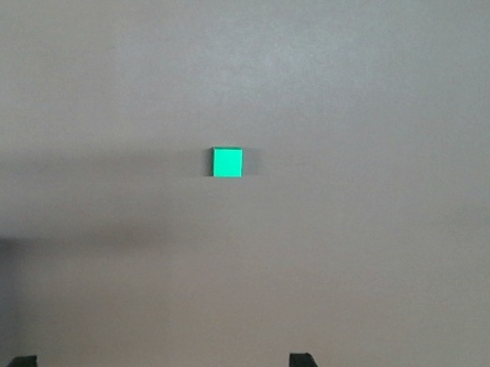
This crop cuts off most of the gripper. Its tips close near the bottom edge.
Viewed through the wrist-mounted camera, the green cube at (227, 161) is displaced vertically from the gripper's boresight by 7cm up.
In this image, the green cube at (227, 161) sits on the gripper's right.
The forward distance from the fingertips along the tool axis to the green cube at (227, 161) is 38cm.
